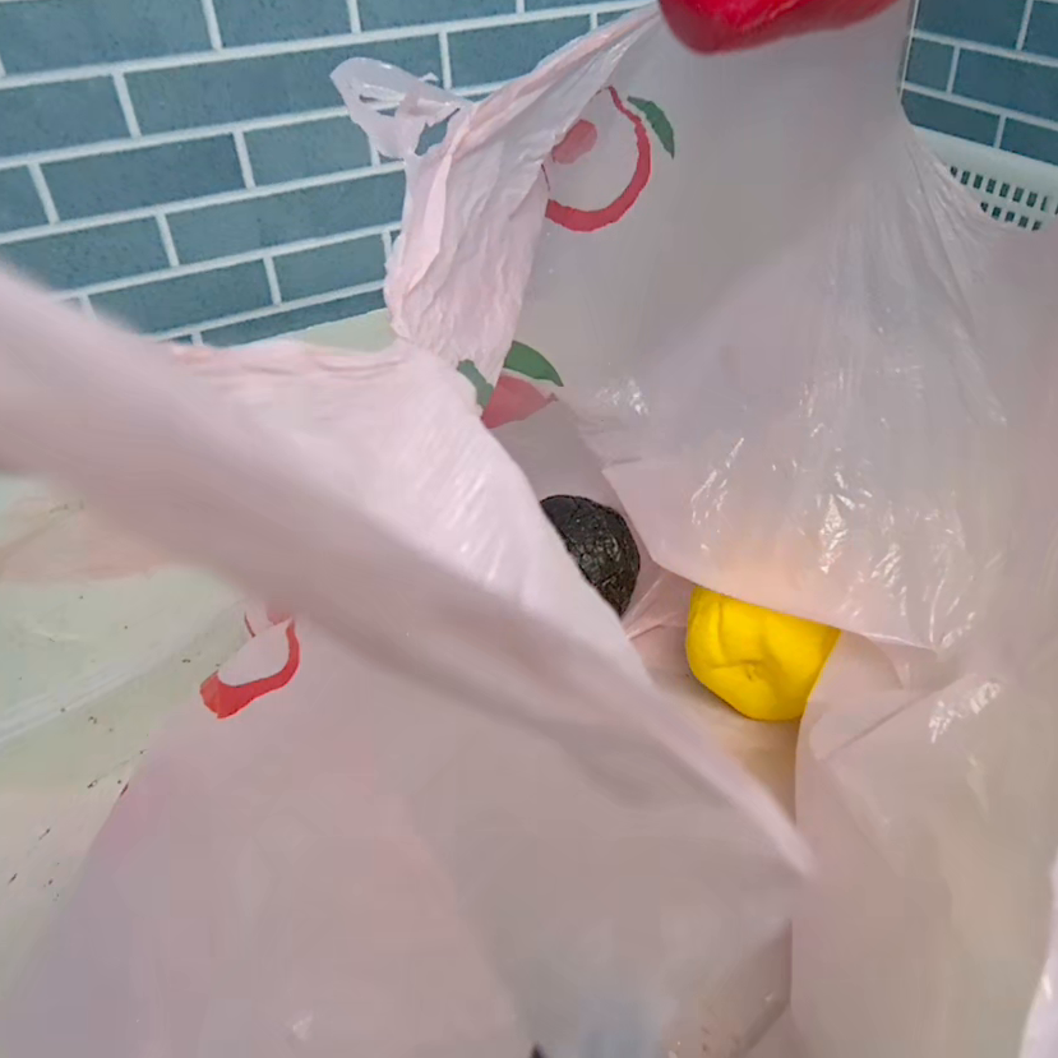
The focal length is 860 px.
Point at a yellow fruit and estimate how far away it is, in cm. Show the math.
Position in the image: (759, 652)
Edges: (686, 641), (817, 680)
Size in pixels = sqrt((817 - 686)^2 + (680 - 641)^2) = 137 px
Physical size: about 5.1 cm
Distance from the camera = focal length * physical size / size in pixels = 860 * 5.1 / 137 = 32.0 cm
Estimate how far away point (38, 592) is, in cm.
42.8
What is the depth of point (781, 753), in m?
0.338
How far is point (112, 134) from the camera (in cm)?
56.2
